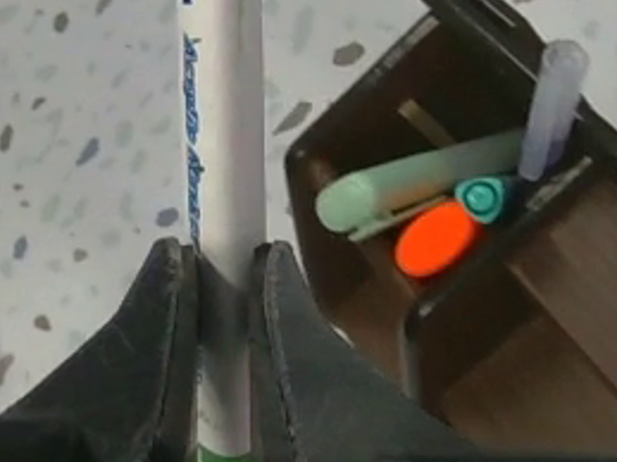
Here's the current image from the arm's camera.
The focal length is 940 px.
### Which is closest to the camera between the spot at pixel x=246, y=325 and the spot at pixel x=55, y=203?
The spot at pixel x=246, y=325

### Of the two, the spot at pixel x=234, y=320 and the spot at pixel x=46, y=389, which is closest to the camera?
The spot at pixel x=46, y=389

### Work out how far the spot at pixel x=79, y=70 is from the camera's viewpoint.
Approximately 61 cm

